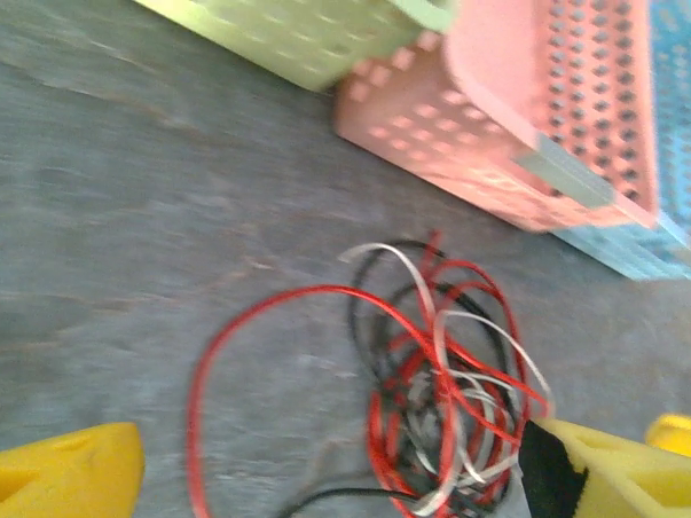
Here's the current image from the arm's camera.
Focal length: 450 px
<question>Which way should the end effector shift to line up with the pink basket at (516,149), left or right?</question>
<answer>Right</answer>
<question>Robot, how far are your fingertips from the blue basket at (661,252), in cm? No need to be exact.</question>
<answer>37 cm</answer>
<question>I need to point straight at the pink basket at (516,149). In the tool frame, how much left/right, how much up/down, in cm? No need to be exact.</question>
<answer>Right by 9 cm, up by 3 cm</answer>
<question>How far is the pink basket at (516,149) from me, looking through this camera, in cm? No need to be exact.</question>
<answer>21 cm</answer>
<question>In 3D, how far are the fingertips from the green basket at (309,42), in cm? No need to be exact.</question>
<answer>16 cm</answer>
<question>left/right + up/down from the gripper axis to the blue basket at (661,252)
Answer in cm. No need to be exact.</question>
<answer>Right by 26 cm, down by 6 cm</answer>
